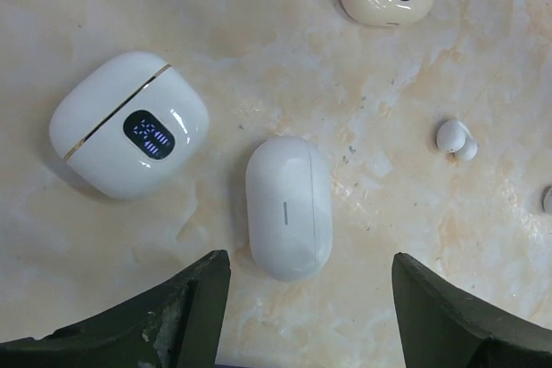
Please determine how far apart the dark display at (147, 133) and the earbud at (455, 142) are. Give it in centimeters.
16.6 cm.
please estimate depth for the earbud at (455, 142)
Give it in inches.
8.8 in.
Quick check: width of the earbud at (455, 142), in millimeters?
18 mm.
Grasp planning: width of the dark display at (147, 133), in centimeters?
1.2 cm.
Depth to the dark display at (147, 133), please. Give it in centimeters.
14.1 cm.
